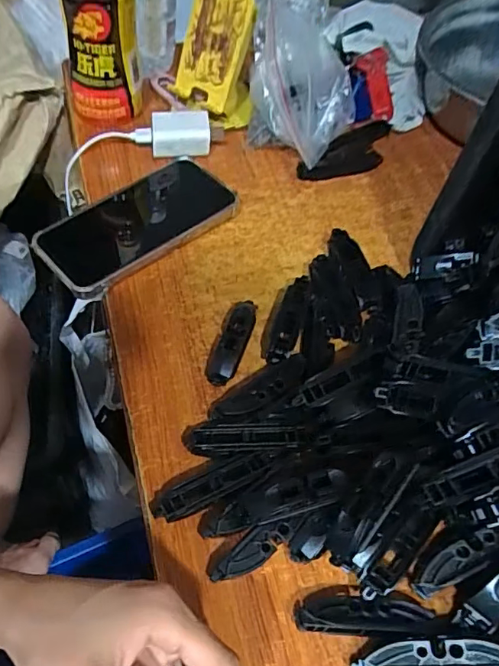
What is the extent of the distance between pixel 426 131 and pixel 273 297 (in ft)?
0.846

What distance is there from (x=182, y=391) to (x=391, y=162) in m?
0.315

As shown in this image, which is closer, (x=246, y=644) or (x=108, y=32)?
(x=246, y=644)

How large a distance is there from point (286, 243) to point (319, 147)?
9.3 centimetres

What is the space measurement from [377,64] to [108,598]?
1.778 feet

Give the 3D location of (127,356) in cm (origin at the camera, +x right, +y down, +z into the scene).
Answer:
(-9.4, 2.3, 37.2)

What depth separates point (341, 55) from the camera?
0.578m

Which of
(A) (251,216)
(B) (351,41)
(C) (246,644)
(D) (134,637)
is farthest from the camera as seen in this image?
(B) (351,41)

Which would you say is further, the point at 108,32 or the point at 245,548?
the point at 108,32

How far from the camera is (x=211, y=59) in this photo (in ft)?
1.769

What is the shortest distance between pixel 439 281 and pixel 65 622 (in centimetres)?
34.3

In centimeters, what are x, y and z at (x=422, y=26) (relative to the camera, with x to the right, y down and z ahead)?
(14.4, -25.9, 59.1)

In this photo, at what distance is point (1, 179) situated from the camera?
621 millimetres

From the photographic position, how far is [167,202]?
73.1 centimetres

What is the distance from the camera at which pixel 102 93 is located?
0.530 meters

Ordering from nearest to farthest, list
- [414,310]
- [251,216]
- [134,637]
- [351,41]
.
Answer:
[134,637] → [414,310] → [251,216] → [351,41]

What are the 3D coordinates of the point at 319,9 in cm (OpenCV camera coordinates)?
(5.1, -28.6, 59.7)

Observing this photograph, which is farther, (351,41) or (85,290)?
(351,41)

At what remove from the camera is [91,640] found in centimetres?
16.8

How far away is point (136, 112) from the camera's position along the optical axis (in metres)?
0.557

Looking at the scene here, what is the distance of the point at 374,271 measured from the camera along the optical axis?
43.6 centimetres

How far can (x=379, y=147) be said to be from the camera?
55.7 cm

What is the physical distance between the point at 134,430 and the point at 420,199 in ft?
1.118
